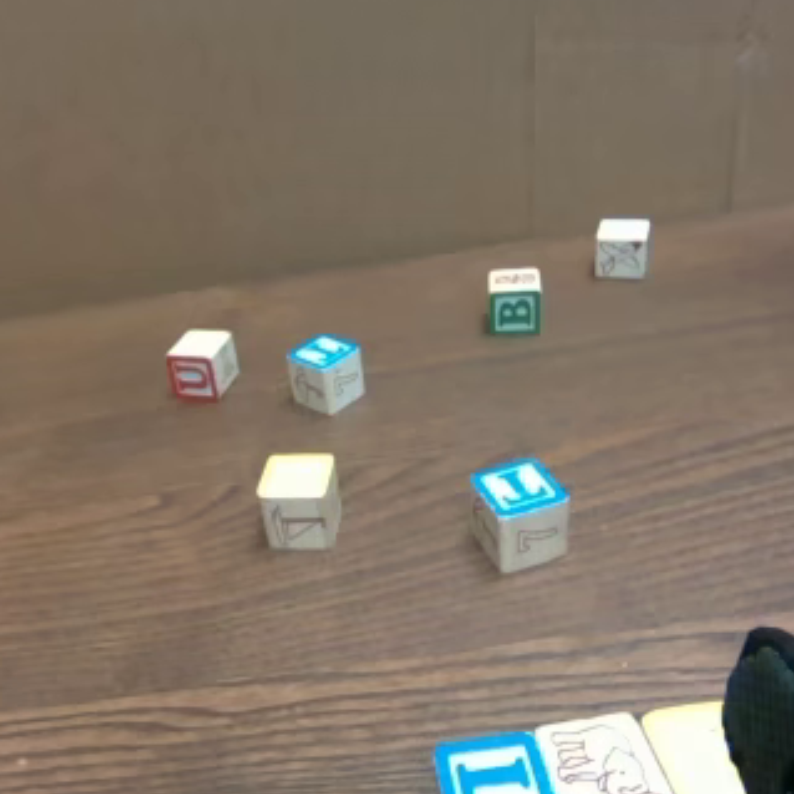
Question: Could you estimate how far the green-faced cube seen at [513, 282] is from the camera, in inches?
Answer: 18.6 inches

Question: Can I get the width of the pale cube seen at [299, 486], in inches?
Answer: 1.3 inches

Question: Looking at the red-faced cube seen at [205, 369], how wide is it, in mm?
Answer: 40 millimetres

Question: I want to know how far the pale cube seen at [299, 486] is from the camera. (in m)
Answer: 0.340 metres

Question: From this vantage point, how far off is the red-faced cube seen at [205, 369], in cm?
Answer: 45.9 centimetres

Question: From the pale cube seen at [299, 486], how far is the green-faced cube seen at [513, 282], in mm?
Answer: 210 millimetres

